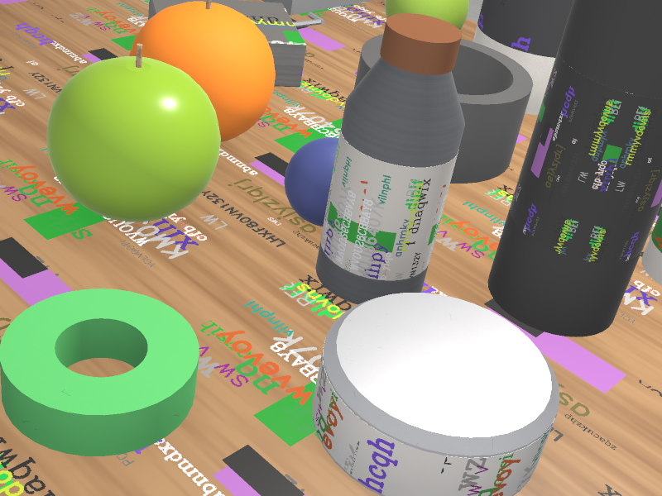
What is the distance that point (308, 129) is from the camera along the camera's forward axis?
21.40 inches

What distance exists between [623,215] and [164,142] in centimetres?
19.1

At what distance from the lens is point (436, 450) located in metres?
0.299

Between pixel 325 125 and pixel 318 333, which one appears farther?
pixel 325 125

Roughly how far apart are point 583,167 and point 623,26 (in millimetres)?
57

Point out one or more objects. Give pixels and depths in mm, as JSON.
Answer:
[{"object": "can", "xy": [433, 398], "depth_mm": 313}, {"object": "hex key", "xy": [310, 22], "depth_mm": 682}]

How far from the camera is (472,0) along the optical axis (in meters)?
3.228

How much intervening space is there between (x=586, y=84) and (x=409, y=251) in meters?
0.098

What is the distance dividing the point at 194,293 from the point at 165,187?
4.8cm

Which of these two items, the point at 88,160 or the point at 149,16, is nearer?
the point at 88,160

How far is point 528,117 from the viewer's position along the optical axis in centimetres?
60.7

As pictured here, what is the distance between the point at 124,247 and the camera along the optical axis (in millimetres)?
418

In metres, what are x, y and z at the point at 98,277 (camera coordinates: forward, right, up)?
(0.397, -0.098, -0.012)

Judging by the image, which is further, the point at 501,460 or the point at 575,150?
the point at 575,150

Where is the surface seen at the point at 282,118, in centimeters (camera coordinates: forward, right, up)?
(55.0, -2.8, 7.6)

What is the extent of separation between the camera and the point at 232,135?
49.3cm

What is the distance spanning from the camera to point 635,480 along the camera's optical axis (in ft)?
1.136

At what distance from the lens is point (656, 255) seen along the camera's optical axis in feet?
1.517
